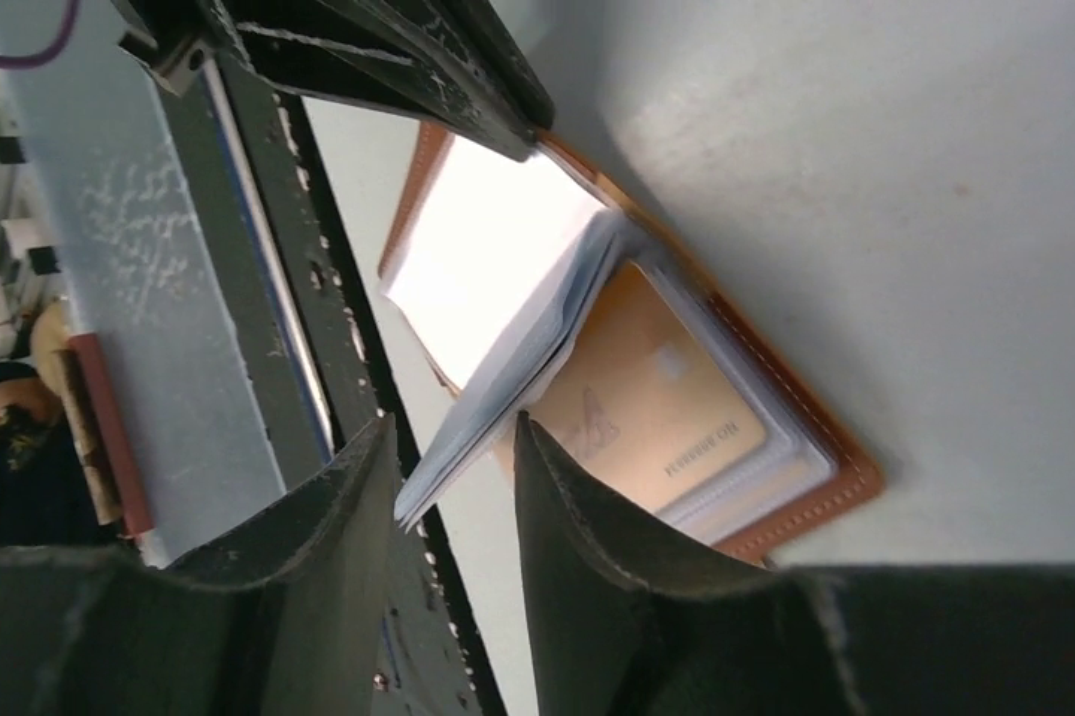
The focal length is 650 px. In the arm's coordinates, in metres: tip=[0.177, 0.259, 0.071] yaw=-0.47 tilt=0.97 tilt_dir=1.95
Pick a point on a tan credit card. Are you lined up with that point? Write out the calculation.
Tan credit card: pixel (650, 394)
Going straight down, the gripper lands at: (498, 414)
Error right in the picture ≈ 0.023 m
Error up in the picture ≈ 0.004 m
Picture right, in the arm's axes = (cos(yaw), sin(yaw)) = (cos(-0.47), sin(-0.47)) = (0.892, -0.453)
Picture up, in the arm's axes = (-sin(yaw), cos(yaw)) = (0.453, 0.892)
Move = error right × picture right + error up × picture up = 0.023 × (0.892, -0.453) + 0.004 × (0.453, 0.892) = (0.022, -0.007) m
New position = tip + move = (0.177, 0.259) + (0.022, -0.007) = (0.199, 0.252) m
Length of the move = √(0.022² + (-0.007)²) = 0.023 m
Lined up (within 0.02 m)? 0.023 ≥ 0.02, so no
